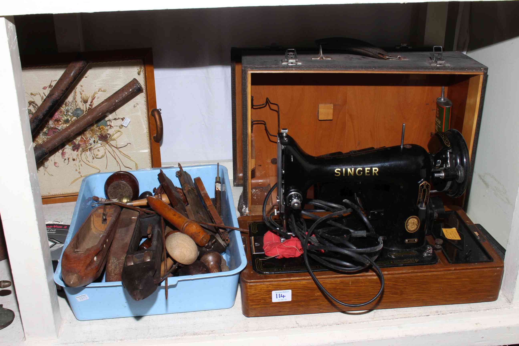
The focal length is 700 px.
The coiled electrical cord at pixel [332, 242] — depth (meters)?

around 1.35 m

distance from camera to the blue plastic tray at pixel [178, 286] (meters)?

around 1.29 m

Let me know the depth of the sewing machine handwheel at pixel [457, 161]. In meters, please.

around 1.30 m

Please report the distance between the lens and the spot at pixel [117, 113]. In meters, please.

around 1.67 m

Of the spot at pixel [433, 79] and the spot at pixel [451, 274], which one is farther from the camera?

the spot at pixel [433, 79]

Give me the direct distance from the coiled electrical cord at pixel [332, 242] to the sewing machine handwheel at pixel [457, 161]. In meters, please.

around 0.28 m

